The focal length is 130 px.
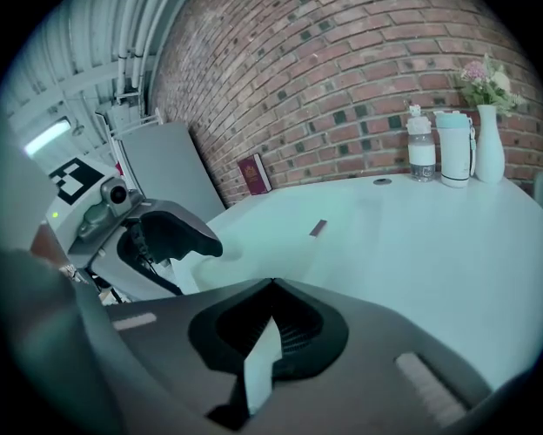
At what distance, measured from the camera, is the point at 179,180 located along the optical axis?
80.8cm

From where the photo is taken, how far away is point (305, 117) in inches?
16.54

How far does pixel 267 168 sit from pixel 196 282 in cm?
60.6

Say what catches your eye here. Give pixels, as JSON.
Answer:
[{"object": "folder", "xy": [318, 227]}]

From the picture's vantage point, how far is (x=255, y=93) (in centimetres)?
45.7

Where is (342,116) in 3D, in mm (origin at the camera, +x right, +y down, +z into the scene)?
(242, -345, 346)

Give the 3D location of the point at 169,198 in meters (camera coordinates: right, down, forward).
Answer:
(-0.699, -0.126, 0.763)

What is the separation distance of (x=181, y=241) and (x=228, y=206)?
1.09 m

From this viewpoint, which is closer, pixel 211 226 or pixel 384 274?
pixel 384 274

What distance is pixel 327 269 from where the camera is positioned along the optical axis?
175 millimetres

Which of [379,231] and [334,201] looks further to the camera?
[334,201]

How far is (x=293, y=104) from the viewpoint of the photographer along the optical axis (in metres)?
0.41

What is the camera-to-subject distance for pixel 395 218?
0.19m

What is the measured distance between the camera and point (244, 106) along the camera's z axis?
1.724ft

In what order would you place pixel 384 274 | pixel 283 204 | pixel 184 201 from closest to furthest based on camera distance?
pixel 384 274, pixel 283 204, pixel 184 201

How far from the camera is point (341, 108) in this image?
331 mm

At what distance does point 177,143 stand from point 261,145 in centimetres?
68.3

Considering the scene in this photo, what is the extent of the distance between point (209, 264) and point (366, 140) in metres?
0.61
